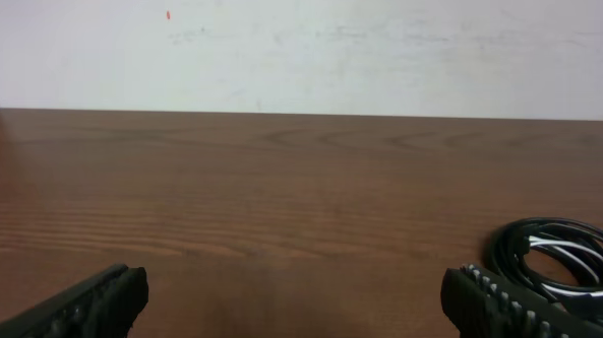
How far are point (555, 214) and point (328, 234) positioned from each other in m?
0.269

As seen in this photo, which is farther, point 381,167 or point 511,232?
point 381,167

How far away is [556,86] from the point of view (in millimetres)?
603

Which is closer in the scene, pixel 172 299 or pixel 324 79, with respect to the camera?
pixel 172 299

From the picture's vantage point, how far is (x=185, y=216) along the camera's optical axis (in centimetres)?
36.4

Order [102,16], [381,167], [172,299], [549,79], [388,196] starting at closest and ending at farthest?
[172,299], [388,196], [381,167], [102,16], [549,79]

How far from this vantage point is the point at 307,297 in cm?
28.2

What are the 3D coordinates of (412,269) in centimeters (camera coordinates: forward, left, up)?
(31.1, -10.4, -9.4)

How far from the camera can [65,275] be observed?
0.292 meters

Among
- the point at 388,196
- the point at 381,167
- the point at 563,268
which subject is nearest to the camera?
the point at 563,268

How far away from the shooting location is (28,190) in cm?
39.6

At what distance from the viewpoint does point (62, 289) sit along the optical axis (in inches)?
11.01

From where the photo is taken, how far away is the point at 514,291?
7.4 cm

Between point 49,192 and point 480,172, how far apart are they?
1.829 feet

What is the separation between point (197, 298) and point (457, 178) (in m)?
0.353

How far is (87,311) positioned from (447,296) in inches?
3.52

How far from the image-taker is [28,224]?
0.346 metres

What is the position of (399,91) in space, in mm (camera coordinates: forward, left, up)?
(603, -178, 141)

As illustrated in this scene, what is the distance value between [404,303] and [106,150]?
1.474 feet

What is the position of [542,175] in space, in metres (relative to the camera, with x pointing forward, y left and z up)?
(0.454, -0.331, -0.008)

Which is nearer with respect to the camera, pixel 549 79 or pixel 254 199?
pixel 254 199

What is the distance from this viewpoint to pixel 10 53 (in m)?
0.556

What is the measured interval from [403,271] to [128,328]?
269mm
